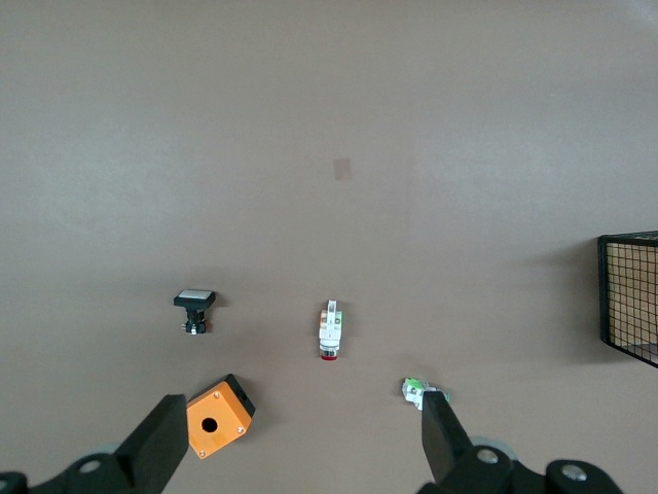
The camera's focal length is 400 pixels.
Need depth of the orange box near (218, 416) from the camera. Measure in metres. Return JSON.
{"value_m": 0.536}

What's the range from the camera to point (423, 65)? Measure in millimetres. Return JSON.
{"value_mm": 549}

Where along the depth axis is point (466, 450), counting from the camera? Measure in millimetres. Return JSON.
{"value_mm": 112}

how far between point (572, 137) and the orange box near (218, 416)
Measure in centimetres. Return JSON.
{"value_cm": 62.2}

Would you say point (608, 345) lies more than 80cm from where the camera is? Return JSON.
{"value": false}

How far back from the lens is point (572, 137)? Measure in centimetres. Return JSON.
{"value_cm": 55.4}

